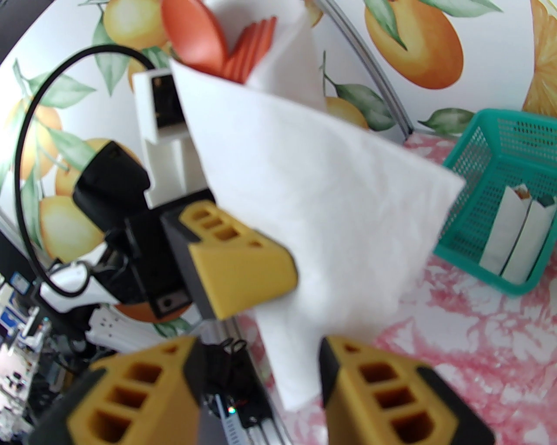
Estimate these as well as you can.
tool tip to the orange spoon at (191,31), distance please
121 mm
Looking at the image, how far left or right of the fingertips is the orange fork at (254,43)?
5 mm left
Estimate the camera's range to the orange fork at (254,43).
87 mm
How much up-down offset separates the orange fork at (254,43) from the TCP's approach line in the tool frame?
95 mm up
